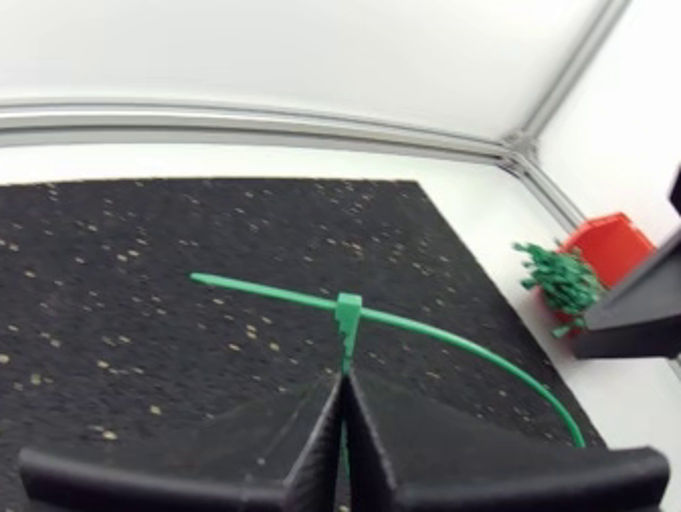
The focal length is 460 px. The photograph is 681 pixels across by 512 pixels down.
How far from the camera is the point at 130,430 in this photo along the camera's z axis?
0.25 m

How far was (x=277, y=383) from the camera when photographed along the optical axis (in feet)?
1.06

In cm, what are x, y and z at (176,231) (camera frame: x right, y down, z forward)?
(-14.4, -2.1, 38.6)

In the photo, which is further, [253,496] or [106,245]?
[106,245]

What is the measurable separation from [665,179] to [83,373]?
0.87m

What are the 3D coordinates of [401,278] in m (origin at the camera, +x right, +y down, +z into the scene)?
(0.063, 0.023, 0.471)

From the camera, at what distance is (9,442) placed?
0.674ft

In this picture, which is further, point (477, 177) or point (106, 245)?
point (477, 177)

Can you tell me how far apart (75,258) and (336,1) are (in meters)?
0.42

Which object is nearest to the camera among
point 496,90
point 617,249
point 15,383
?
point 15,383

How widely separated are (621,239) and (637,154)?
205mm

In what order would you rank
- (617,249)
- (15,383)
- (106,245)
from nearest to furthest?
(15,383) → (106,245) → (617,249)

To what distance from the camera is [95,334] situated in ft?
0.94

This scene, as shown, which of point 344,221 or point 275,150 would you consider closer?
point 344,221

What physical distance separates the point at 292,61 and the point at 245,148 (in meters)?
0.13

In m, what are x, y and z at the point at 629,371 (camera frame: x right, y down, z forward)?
(0.426, 0.169, 0.564)

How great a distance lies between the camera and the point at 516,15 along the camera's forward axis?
2.093 ft

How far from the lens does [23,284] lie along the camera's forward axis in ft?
0.93

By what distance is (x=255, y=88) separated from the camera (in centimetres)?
55.3

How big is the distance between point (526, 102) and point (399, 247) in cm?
54.1

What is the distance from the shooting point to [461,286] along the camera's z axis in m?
0.51

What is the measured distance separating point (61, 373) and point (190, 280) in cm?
13.2

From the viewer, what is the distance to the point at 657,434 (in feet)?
1.60
